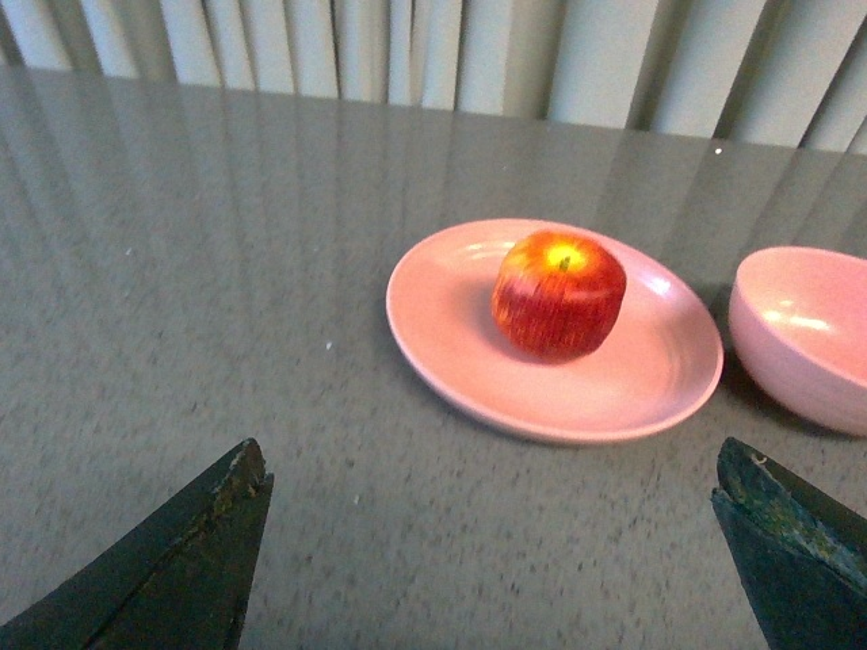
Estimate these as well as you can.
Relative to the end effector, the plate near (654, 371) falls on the right.
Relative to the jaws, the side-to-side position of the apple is 5.6 cm right.
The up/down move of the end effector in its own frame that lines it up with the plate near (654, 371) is 10.8 cm down.
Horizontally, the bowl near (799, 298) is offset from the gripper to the right.
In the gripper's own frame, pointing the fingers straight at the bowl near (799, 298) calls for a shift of 23.0 cm right and 8.5 cm down.
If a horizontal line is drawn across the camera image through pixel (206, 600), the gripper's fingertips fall above it.
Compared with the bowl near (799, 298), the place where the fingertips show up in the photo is lower.
